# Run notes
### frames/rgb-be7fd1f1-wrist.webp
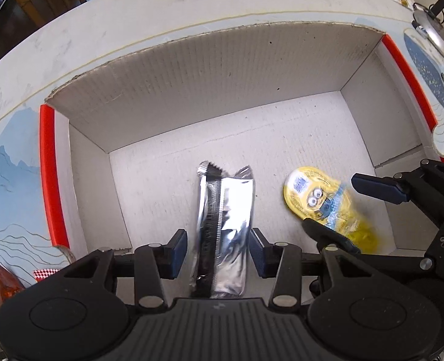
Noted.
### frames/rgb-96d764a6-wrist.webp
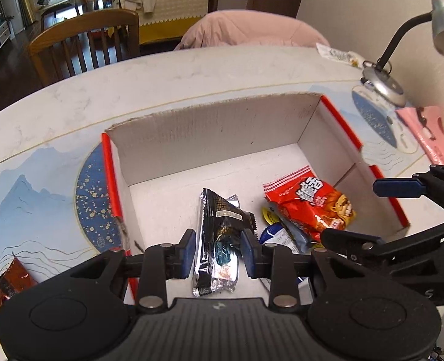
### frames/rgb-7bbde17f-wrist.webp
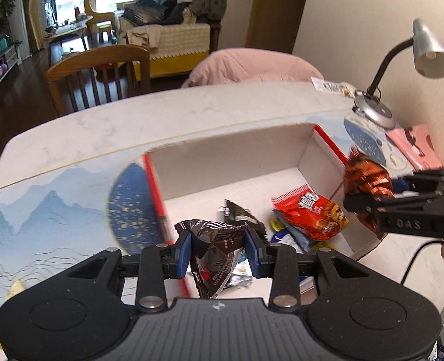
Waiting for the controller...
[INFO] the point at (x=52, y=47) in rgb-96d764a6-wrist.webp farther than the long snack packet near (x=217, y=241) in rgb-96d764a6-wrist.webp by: 33.7 centimeters
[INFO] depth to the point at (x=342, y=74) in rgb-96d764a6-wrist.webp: 54.6 centimeters
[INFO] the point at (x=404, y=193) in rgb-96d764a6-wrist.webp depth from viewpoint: 16.0 centimeters
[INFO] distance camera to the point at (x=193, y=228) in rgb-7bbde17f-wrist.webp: 14.4 centimeters
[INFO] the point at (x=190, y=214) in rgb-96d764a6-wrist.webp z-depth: 28.4 centimeters
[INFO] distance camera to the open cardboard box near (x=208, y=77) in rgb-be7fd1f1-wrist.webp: 16.0 centimeters
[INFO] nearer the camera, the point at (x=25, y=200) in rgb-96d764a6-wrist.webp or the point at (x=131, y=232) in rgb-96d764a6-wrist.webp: the point at (x=131, y=232) in rgb-96d764a6-wrist.webp
